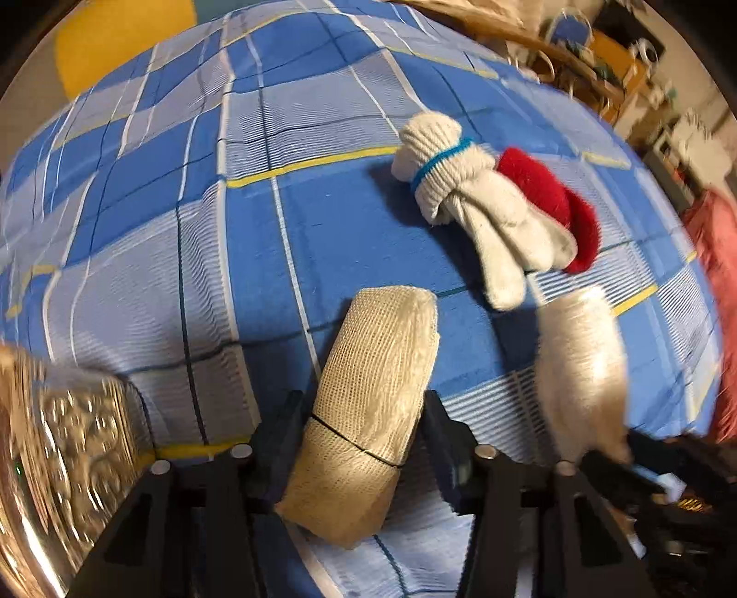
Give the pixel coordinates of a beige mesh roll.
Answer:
(373,391)

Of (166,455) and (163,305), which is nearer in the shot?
(166,455)

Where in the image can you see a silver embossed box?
[69,451]

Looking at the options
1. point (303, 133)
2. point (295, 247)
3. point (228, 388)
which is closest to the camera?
point (228, 388)

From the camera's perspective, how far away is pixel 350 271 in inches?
5.59

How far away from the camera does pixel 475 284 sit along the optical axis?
0.469ft

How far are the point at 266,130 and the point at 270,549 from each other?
26.9 cm

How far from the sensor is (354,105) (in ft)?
0.612

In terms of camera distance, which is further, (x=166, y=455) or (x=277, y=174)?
(x=277, y=174)

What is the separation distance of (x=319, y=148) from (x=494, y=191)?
120 millimetres

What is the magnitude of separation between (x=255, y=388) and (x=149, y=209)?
156 millimetres

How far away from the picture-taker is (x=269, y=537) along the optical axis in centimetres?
9.9

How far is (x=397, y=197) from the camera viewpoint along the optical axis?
0.157 meters

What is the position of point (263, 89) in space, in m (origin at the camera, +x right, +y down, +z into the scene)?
(-0.098, -0.232, 0.199)

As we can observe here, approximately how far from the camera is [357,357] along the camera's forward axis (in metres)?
0.111

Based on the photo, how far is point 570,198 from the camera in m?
0.129

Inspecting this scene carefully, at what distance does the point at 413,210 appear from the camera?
15.5 centimetres

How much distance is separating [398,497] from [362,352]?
6.9 centimetres

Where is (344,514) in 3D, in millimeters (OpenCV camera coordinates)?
(-6, 73, 89)
